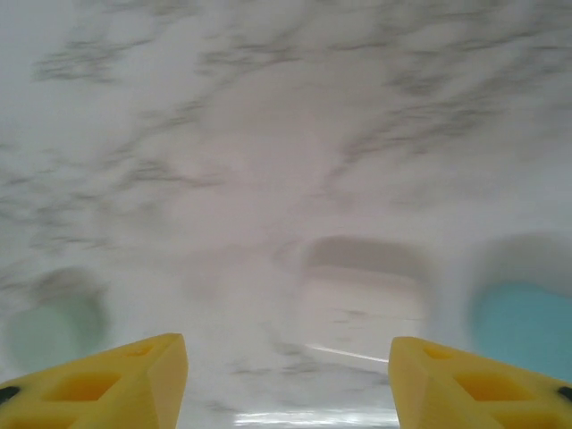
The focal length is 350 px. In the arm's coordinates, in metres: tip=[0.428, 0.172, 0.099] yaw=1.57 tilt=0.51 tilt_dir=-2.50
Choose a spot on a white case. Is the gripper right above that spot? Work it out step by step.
White case: pixel (362, 299)
Where the gripper would land: (335, 288)
Offset right in the picture ≈ 0.011 m
Offset up in the picture ≈ -0.004 m
Picture right, in the arm's axes = (cos(yaw), sin(yaw)) = (cos(1.57), sin(1.57)) = (0.001, 1.000)
Picture up, in the arm's axes = (-sin(yaw), cos(yaw)) = (-1.000, 0.001)
Move = offset right × picture right + offset up × picture up = 0.011 × (0.001, 1.000) + (-0.004) × (-1.000, 0.001) = (0.004, 0.011) m
Target = tip + move = (0.428, 0.172) + (0.004, 0.011) = (0.432, 0.183) m
Length of the move = √(0.004² + 0.011²) = 0.012 m
Lined up (within 0.02 m)? 0.012 < 0.02, so yes
